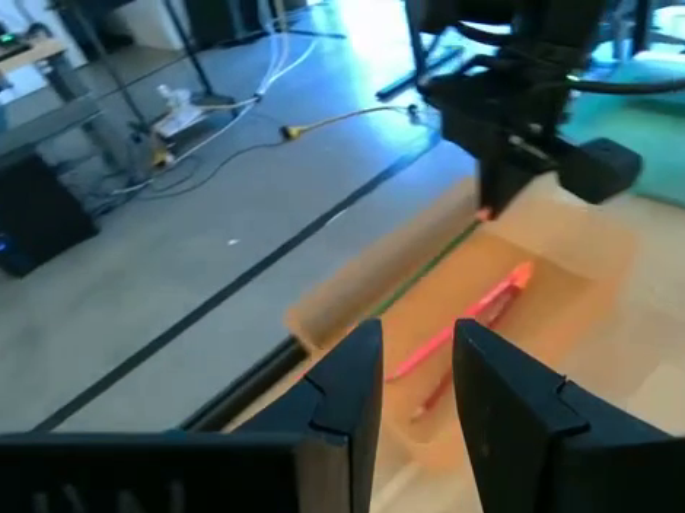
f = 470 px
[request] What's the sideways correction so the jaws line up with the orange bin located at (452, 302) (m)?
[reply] 0.066m to the right, approximately.
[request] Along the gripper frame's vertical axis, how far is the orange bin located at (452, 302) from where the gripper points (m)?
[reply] You'd move 0.136m down.
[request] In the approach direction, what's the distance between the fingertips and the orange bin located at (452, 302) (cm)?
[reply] Looks like 33.0cm.
